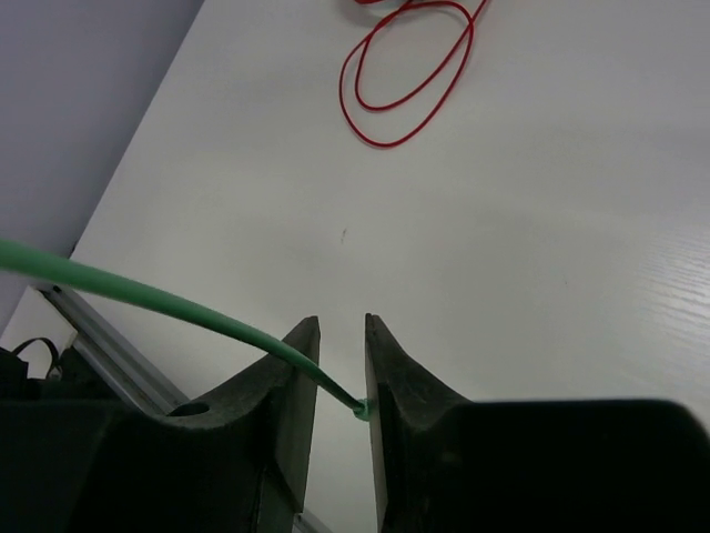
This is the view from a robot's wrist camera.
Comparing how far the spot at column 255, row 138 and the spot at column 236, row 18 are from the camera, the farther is the spot at column 236, row 18.
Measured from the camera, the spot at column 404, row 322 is 301mm away.
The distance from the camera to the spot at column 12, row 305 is 622mm.
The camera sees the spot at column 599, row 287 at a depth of 244mm.
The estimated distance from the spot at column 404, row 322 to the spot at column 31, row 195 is 586mm.
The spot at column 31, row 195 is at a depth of 601mm.
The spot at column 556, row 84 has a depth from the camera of 296mm.
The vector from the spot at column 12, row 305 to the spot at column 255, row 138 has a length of 463mm.
